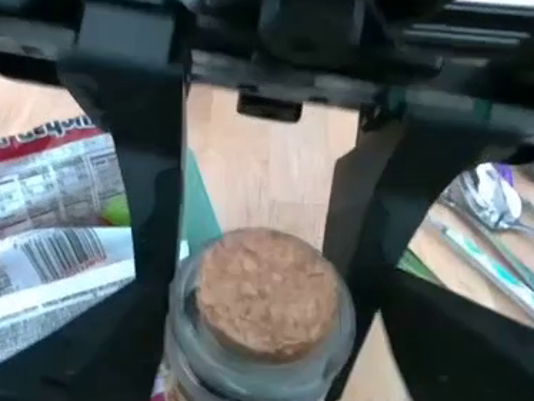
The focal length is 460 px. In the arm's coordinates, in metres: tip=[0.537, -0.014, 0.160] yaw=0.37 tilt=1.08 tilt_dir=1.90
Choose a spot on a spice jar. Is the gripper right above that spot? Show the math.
Spice jar: at (262, 320)
Going straight down, the gripper lands at: (269, 284)
Error right in the image ≈ -0.004 m
Error up in the image ≈ -0.017 m
Image right, in the arm's axes = (cos(yaw), sin(yaw)) = (cos(0.37), sin(0.37)) = (0.932, 0.362)
Image up, in the arm's axes = (-sin(yaw), cos(yaw)) = (-0.362, 0.932)
Move = error right × image right + error up × image up = -0.004 × (0.932, 0.362) + (-0.017) × (-0.362, 0.932) = (0.002, -0.017) m
New position = tip + move = (0.537, -0.014) + (0.002, -0.017) = (0.539, -0.031) m
Distance to move = √(0.002² + (-0.017)²) = 0.017 m
Lined up (within 0.02 m)? 0.017 < 0.02, so yes
